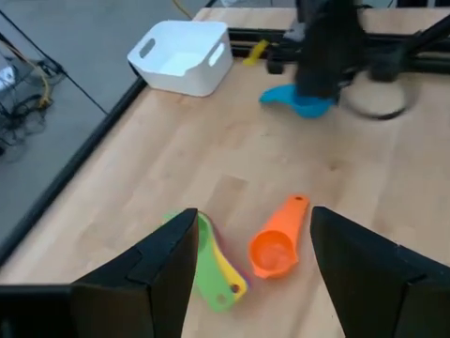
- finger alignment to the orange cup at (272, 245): right: 4cm and down: 18cm
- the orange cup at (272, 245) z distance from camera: 41cm
